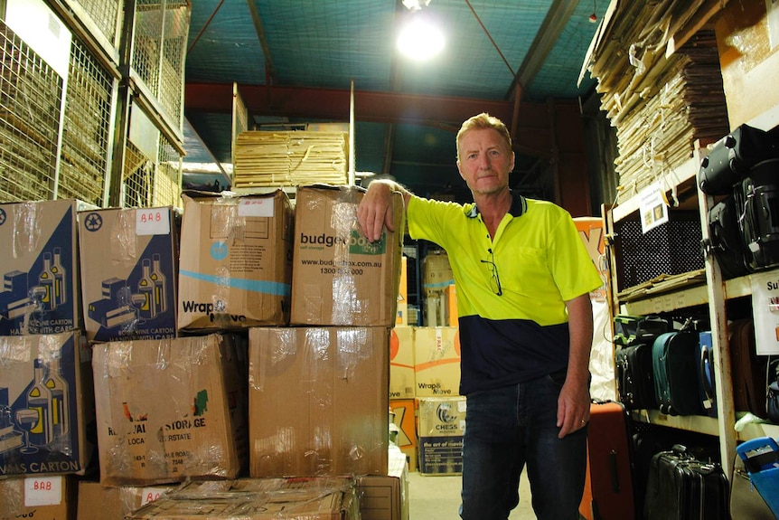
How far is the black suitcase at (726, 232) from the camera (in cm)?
219.7
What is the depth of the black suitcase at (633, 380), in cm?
290.8
